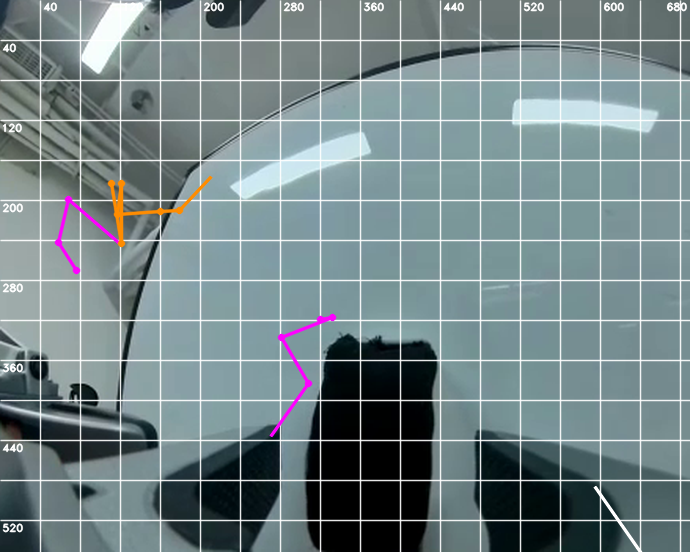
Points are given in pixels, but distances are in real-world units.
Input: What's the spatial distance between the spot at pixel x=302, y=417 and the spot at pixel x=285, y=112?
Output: 46.4 cm
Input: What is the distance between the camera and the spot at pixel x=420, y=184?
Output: 18.4 cm
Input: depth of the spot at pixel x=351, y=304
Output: 16.2 cm
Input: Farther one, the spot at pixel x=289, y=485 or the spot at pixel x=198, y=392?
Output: The spot at pixel x=198, y=392
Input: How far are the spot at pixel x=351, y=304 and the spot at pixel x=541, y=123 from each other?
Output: 24.0 cm
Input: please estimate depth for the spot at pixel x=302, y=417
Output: 14.0 cm
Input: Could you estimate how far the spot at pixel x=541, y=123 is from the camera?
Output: 16.3 cm
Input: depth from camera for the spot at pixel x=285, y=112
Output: 39.4 cm
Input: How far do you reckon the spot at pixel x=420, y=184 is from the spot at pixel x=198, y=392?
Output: 27.0 cm
